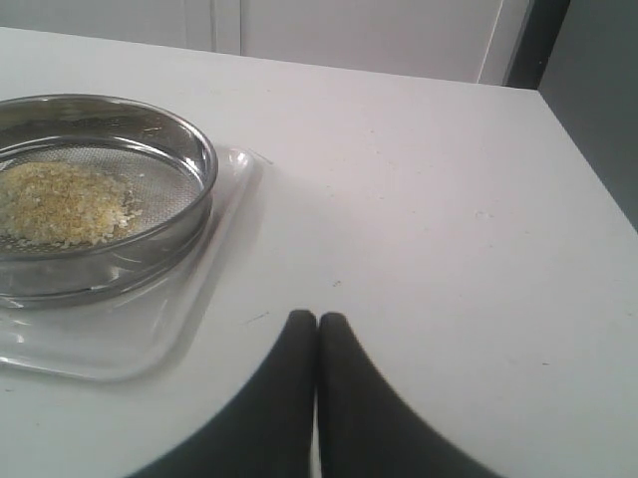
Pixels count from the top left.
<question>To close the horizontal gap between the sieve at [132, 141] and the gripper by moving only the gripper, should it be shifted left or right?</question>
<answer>left</answer>
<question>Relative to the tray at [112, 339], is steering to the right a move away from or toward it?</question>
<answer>away from</answer>
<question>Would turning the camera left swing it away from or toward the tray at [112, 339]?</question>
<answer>toward</answer>
